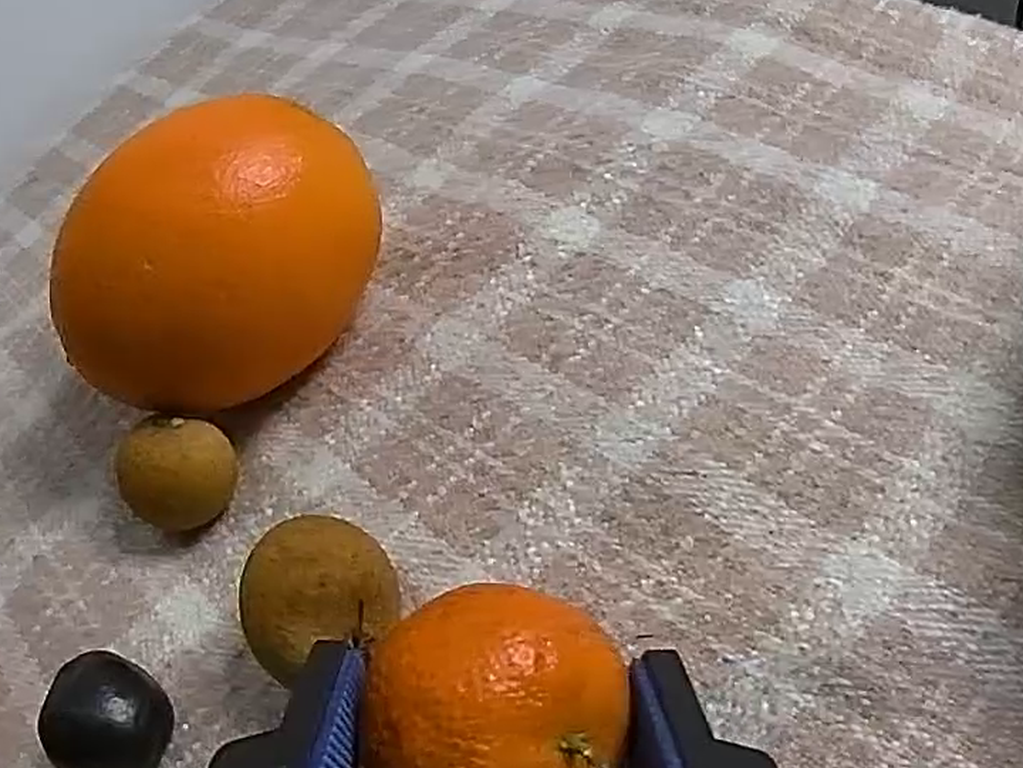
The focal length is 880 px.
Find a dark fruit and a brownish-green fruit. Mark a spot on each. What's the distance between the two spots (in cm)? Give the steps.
Dark fruit: pixel (104, 723), depth: about 13.6 cm
Brownish-green fruit: pixel (317, 575), depth: about 13.1 cm
Difference in the image plane: about 4.9 cm
Depth difference = 13.6 - 13.1 = 0.5 cm
Distance = sqrt(difference in the image plane^2 + depth difference^2) = sqrt(4.9^2 + 0.5^2) = 4.9 cm
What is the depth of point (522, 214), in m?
0.195
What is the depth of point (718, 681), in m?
0.125
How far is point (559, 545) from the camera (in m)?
0.146
